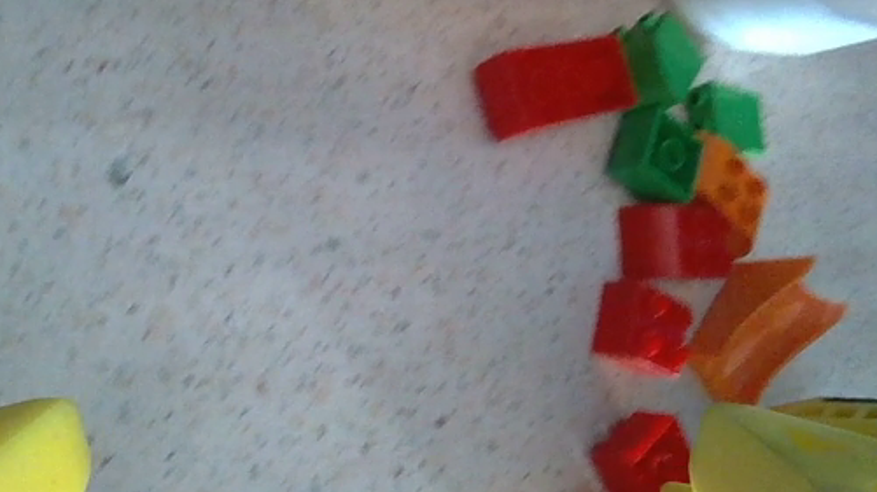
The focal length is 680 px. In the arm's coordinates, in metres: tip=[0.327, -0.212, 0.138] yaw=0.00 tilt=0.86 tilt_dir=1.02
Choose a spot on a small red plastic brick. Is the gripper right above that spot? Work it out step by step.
Small red plastic brick: pixel (531, 88)
Where the gripper would land: (169, 388)
Offset right in the image ≈ 0.119 m
Offset up in the image ≈ 0.107 m
Image right, in the arm's axes = (cos(yaw), sin(yaw)) = (cos(0.00), sin(0.00)) = (1.000, 0.000)
Image up, in the arm's axes = (-sin(yaw), cos(yaw)) = (0.000, 1.000)
Move = offset right × image right + offset up × image up = 0.119 × (1.000, 0.000) + 0.107 × (0.000, 1.000) = (0.119, 0.107) m
Target = tip + move = (0.327, -0.212) + (0.119, 0.107) = (0.446, -0.105) m
Distance to move = √(0.119² + 0.107²) = 0.160 m
Lined up (within 0.02 m)? 0.160 ≥ 0.02, so no
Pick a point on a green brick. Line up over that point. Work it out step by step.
Green brick: pixel (655, 149)
Where the gripper would land: (169, 388)
Offset right in the image ≈ 0.191 m
Offset up in the image ≈ 0.095 m
Image right, in the arm's axes = (cos(yaw), sin(yaw)) = (cos(0.00), sin(0.00)) = (1.000, 0.000)
Image up, in the arm's axes = (-sin(yaw), cos(yaw)) = (0.000, 1.000)
Move = offset right × image right + offset up × image up = 0.191 × (1.000, 0.000) + 0.095 × (0.000, 1.000) = (0.191, 0.095) m
Target = tip + move = (0.327, -0.212) + (0.191, 0.095) = (0.518, -0.117) m
Distance to move = √(0.191² + 0.095²) = 0.213 m
Lined up already (within 0.02 m)? 0.213 ≥ 0.02, so no
